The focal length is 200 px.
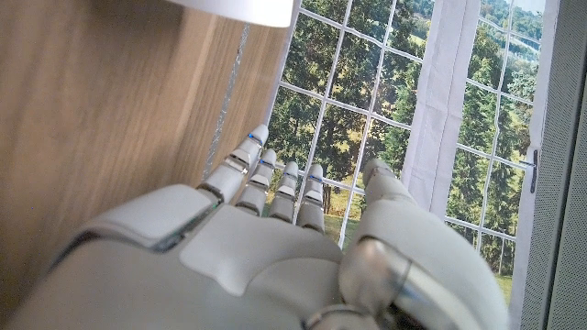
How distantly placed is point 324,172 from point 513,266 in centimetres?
58.8

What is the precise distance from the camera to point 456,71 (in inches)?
23.64

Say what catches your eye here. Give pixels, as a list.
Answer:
- timer (240, 9)

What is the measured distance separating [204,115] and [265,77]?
0.828 ft

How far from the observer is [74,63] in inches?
3.75

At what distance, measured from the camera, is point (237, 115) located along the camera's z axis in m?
0.324

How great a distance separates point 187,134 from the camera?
0.201 meters

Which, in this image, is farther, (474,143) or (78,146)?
(474,143)

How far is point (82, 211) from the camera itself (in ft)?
0.382

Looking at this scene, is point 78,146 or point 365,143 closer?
point 78,146

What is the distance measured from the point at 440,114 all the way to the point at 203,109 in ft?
2.091

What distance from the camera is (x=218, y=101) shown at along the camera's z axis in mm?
249

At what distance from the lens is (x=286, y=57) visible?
54.9 centimetres

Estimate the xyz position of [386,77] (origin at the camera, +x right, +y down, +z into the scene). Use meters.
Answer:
(0.252, -0.247, 0.575)

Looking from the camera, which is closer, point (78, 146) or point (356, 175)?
point (78, 146)

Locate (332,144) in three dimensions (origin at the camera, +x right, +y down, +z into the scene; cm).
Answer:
(9.4, -6.9, 54.7)

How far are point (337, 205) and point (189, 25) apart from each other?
46.1cm

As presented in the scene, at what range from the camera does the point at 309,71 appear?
0.553 m
